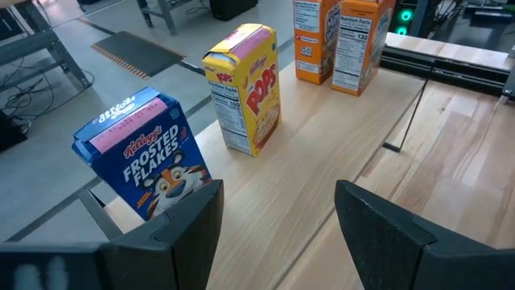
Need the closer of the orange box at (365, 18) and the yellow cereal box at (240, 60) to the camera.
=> The yellow cereal box
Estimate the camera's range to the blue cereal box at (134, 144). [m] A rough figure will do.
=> 0.18 meters
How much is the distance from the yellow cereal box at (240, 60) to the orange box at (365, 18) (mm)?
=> 160 millimeters
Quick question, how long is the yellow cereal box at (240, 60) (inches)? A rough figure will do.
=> 5 inches
